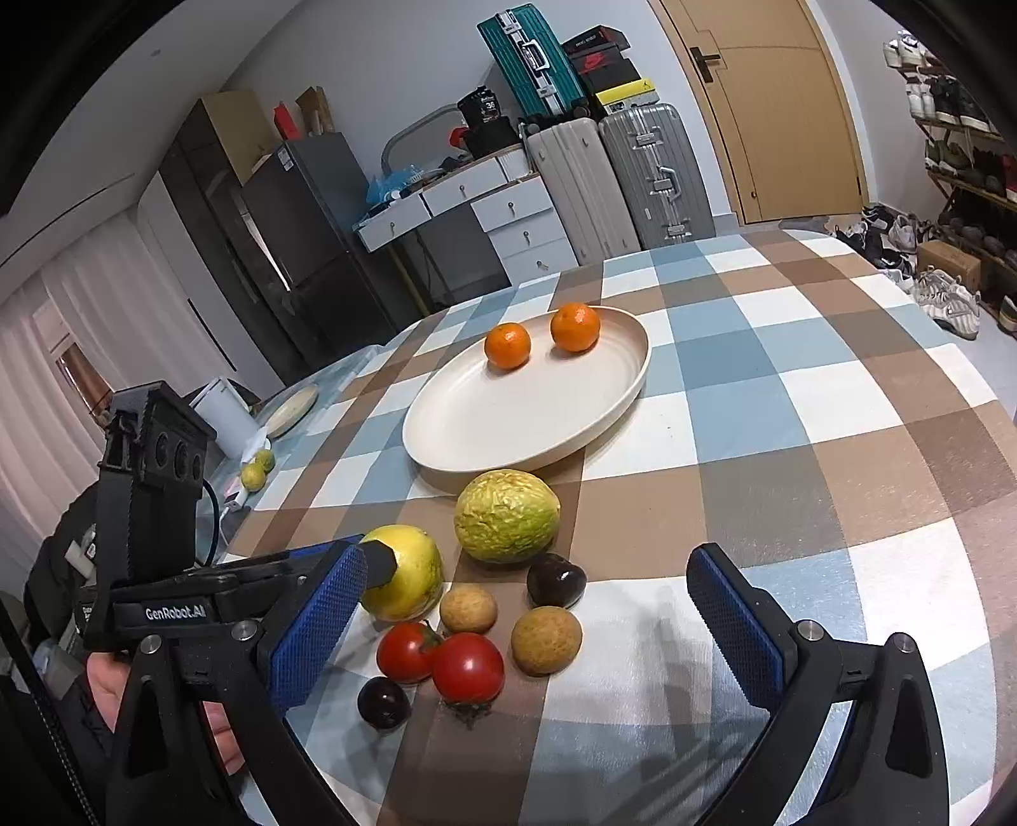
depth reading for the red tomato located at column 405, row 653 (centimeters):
14.7
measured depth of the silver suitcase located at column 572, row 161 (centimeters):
130.6
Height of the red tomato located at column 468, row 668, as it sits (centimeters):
2.7
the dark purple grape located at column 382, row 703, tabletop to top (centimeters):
2.0
